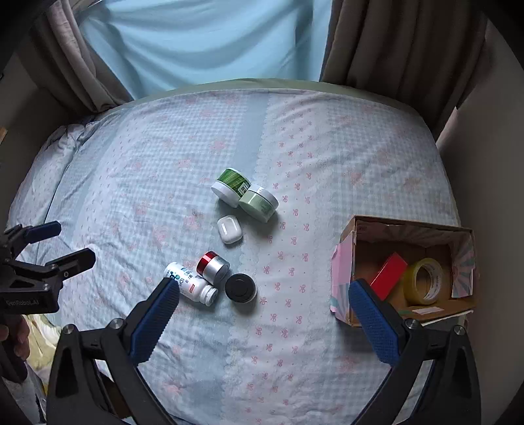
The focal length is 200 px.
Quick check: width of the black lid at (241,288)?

55 mm

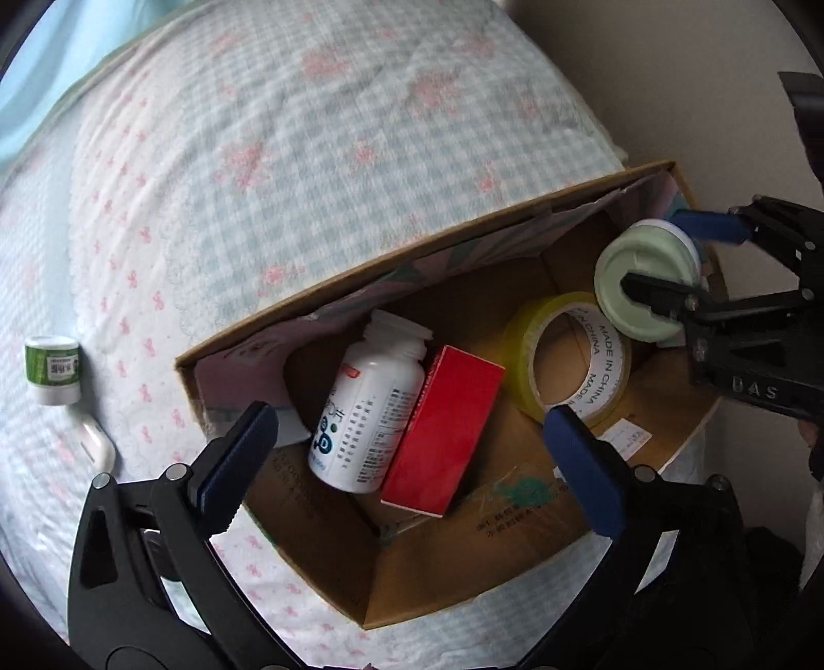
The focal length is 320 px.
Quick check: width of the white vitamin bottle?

47 mm

